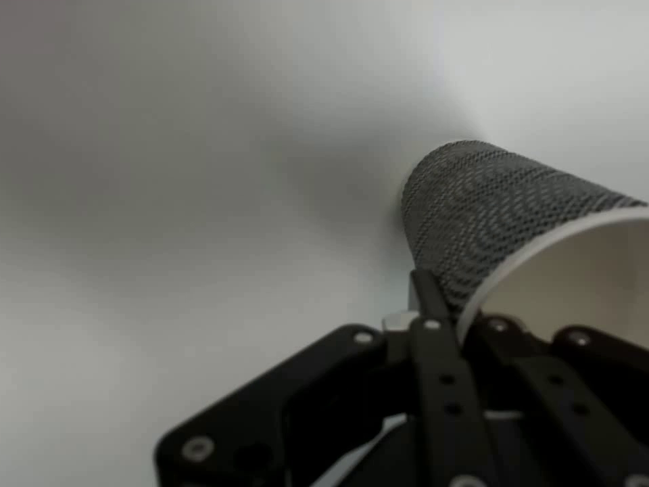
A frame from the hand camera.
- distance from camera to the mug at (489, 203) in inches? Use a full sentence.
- The camera is separated from the mug at (489, 203) by 6.3 inches.
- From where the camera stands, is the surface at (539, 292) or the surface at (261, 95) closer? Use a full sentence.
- Looking at the surface at (539, 292) and the surface at (261, 95), what sits nearer the lens is the surface at (539, 292).
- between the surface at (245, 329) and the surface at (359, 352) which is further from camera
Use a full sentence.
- Between the surface at (245, 329) and the surface at (359, 352), the one lying at greater depth is the surface at (245, 329).
